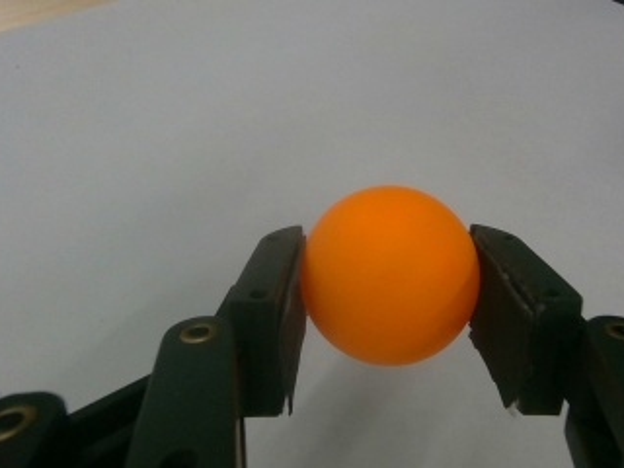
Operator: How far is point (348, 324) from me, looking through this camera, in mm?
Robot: 77 millimetres
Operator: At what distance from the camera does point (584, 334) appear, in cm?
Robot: 6.4 centimetres
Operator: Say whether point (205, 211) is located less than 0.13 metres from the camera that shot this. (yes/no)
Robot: no
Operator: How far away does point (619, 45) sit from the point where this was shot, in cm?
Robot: 30.1 centimetres
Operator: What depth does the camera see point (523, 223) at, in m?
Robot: 0.193 metres
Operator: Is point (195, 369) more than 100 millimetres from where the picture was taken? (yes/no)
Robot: no
